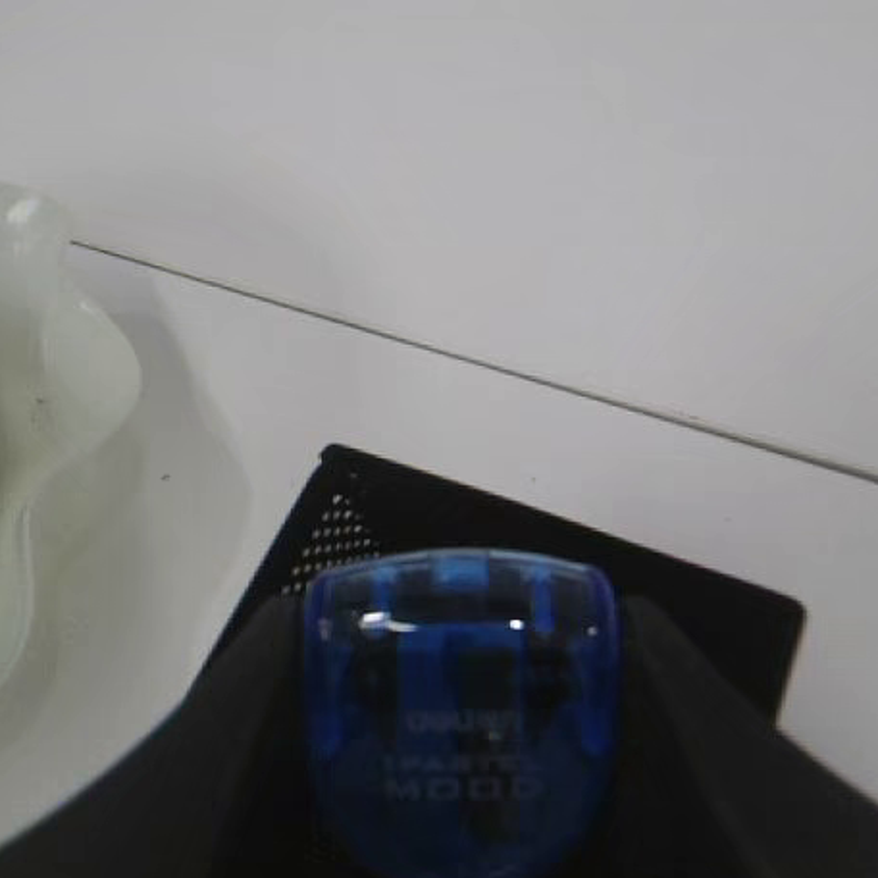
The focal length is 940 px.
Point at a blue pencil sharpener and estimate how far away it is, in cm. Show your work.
Location: (464, 665)
Edge pixels: (309, 724), (615, 724)
Apparent size = 615 - 309 = 306 px
Physical size ≈ 3.3 cm
Distance = focal length · physical size / apparent size = 940 · 3.3 / 306 = 10.1 cm
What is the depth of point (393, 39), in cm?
37.0
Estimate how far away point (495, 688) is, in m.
0.102
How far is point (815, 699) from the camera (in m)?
0.214
